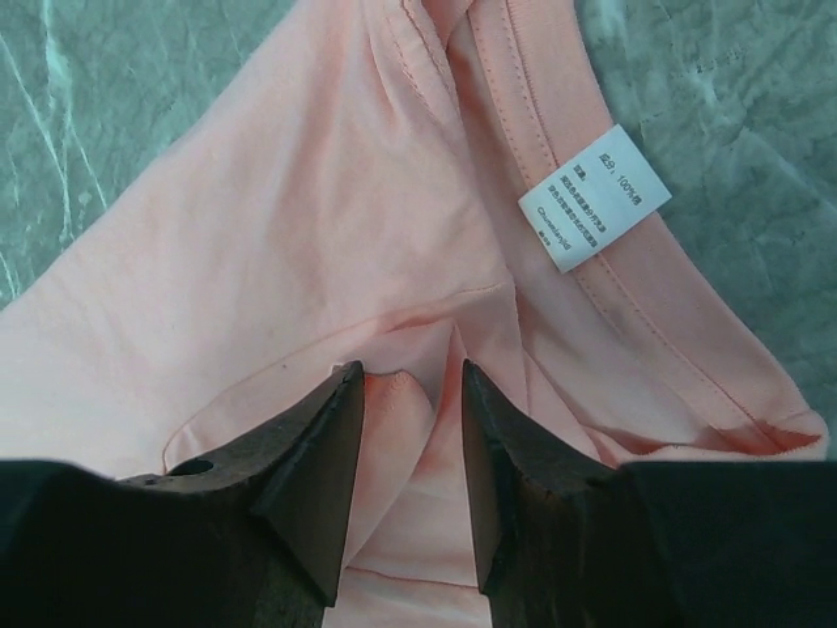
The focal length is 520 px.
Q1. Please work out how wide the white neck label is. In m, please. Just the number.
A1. 0.034

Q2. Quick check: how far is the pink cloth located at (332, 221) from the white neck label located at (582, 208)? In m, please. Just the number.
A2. 0.084

